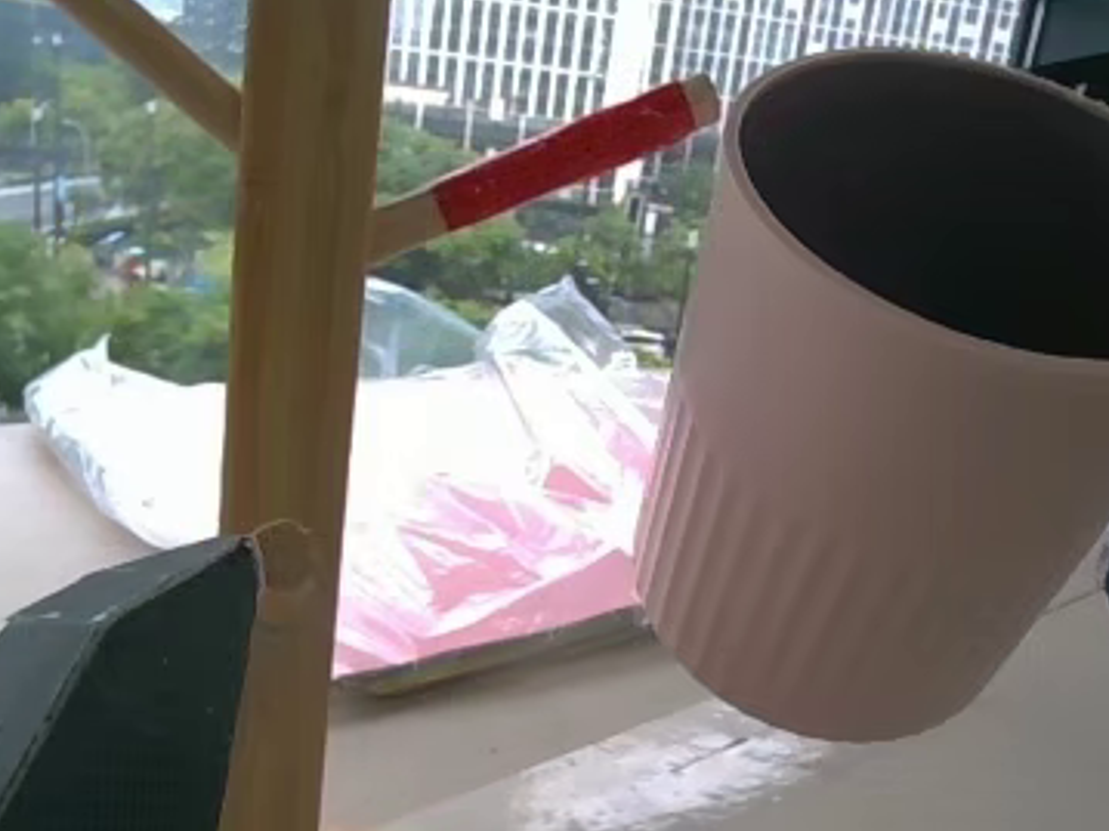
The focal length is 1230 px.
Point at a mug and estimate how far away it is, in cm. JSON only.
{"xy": [866, 495], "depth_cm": 18.1}
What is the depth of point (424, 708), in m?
0.416
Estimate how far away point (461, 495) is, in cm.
53.6
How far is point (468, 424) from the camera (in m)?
0.592
